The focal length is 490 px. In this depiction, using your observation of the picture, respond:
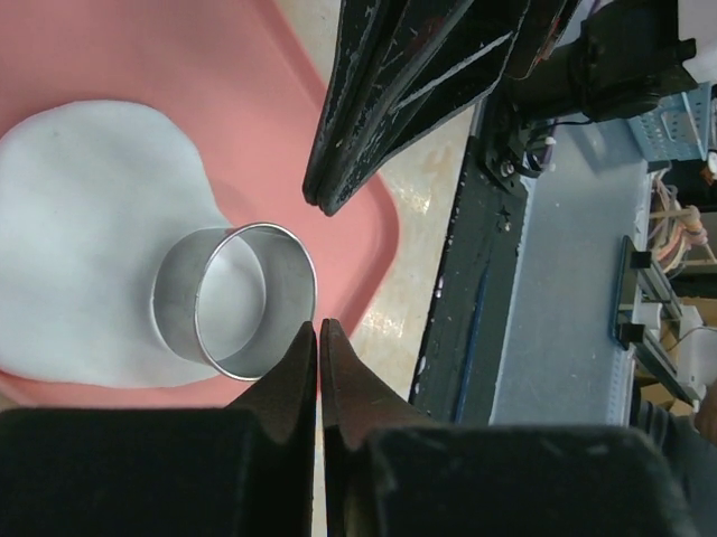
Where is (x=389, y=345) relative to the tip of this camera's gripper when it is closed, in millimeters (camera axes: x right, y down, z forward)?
(33, 35, 198)

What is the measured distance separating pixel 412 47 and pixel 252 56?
15.9cm

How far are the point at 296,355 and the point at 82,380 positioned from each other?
0.409 feet

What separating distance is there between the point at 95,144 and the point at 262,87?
0.346 ft

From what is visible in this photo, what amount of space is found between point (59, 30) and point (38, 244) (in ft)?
0.294

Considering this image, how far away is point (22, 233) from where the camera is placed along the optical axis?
0.524 ft

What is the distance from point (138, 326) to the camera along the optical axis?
0.672 ft

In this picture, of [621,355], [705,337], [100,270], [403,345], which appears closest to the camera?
[100,270]

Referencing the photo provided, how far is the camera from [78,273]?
178 mm

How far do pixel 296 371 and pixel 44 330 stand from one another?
4.86 inches

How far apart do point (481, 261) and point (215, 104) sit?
0.284 metres

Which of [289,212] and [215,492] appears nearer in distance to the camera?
[215,492]

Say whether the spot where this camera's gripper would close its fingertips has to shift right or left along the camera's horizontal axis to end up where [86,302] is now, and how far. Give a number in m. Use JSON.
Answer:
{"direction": "left", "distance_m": 0.095}

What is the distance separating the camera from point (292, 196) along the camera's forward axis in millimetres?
277

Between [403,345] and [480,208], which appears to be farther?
[480,208]

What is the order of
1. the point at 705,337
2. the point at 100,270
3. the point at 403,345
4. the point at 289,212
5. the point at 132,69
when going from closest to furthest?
the point at 100,270, the point at 132,69, the point at 289,212, the point at 403,345, the point at 705,337

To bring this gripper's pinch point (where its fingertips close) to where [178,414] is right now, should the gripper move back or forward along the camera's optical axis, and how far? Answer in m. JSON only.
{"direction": "back", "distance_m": 0.114}

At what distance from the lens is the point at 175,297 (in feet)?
0.671

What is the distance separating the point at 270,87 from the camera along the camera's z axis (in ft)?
0.868

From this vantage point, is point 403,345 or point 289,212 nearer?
point 289,212

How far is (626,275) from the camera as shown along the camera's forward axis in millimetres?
777

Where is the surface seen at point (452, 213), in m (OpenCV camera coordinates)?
(0.078, -0.047, 0.417)

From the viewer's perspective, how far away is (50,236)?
16.8 cm

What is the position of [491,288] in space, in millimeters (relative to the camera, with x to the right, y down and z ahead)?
(120, 18, 451)

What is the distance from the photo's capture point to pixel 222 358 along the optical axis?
9.44 inches

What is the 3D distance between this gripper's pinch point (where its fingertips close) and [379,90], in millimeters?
72

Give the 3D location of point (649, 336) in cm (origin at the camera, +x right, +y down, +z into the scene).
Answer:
(45.7, 10.7, 79.6)
